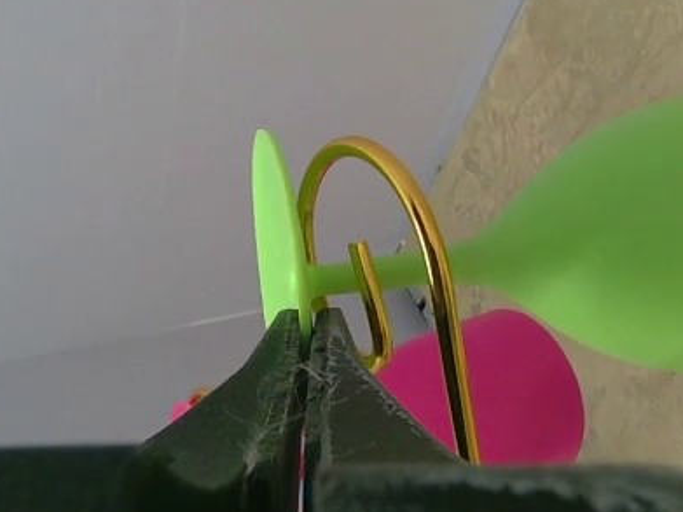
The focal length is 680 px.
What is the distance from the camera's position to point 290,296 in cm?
14.4

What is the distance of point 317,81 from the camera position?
0.475 m

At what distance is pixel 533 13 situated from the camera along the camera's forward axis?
463 millimetres

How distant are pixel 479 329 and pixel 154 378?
35.8 cm

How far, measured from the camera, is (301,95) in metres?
0.479

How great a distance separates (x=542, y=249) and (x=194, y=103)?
33.4 cm

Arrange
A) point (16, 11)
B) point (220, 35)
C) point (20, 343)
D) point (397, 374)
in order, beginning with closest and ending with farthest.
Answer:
point (397, 374), point (16, 11), point (220, 35), point (20, 343)

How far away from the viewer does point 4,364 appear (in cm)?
56.6

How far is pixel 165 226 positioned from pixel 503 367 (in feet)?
1.023

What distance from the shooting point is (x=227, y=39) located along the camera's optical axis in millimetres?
418

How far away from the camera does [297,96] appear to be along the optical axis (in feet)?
1.573

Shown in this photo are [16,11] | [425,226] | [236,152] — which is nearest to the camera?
[425,226]

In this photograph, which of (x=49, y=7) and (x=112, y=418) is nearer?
(x=49, y=7)

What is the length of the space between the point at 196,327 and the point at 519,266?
0.512 metres

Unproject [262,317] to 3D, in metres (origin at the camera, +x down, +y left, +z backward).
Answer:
(0.059, 0.076, -0.668)

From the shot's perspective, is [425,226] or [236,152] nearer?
[425,226]

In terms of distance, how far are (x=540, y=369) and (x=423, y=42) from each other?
0.273 m

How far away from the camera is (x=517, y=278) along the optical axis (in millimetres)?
166

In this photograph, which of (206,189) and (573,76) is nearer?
(573,76)

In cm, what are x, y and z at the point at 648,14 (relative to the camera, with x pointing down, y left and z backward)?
(-14.1, -18.0, -38.5)

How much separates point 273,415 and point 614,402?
437 millimetres

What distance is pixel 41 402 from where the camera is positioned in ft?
1.821

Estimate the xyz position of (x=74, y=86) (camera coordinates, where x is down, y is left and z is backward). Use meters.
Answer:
(-0.101, 0.160, -0.400)
